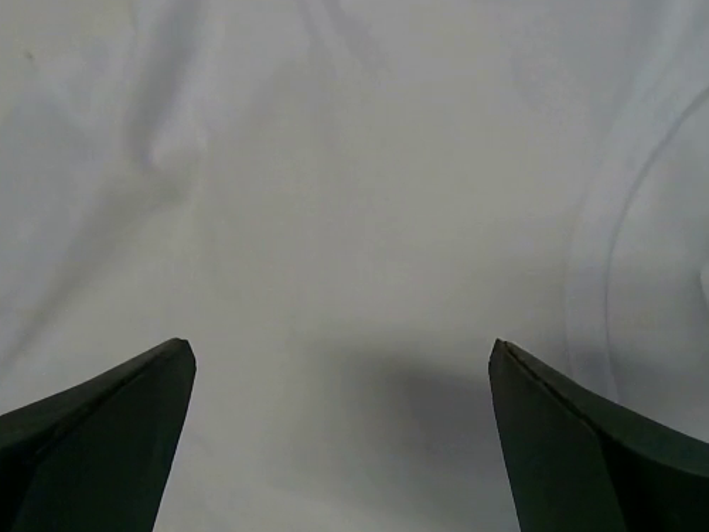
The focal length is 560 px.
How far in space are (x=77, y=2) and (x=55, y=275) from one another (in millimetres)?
139

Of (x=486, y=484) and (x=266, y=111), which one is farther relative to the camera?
(x=266, y=111)

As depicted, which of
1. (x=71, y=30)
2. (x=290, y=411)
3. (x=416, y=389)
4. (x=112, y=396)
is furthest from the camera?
(x=71, y=30)

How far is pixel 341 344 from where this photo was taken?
9.45 inches

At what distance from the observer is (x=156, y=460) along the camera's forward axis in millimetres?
123

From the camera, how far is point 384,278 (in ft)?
0.760

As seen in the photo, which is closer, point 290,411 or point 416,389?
point 416,389

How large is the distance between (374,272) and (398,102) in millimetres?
70

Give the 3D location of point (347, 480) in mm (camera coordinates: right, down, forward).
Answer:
(-3, 95, 242)

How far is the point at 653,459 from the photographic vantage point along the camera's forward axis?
0.235ft

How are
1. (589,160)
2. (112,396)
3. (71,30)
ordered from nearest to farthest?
1. (112,396)
2. (589,160)
3. (71,30)

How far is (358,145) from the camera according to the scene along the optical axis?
0.766 feet

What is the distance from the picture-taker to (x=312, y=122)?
24.0 cm

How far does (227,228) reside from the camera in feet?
0.847

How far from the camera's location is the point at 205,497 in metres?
0.270

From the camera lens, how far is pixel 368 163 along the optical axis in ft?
0.762

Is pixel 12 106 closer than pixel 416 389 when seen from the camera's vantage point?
No

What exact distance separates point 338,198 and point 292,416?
0.329 feet

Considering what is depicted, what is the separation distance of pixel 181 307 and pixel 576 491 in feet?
0.713

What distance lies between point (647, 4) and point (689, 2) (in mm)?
13

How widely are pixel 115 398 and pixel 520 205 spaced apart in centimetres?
16.0

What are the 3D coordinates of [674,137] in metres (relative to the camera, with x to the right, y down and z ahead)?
(0.111, -0.045, 0.192)

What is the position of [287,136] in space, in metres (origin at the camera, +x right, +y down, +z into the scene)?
(-0.029, -0.056, 0.245)
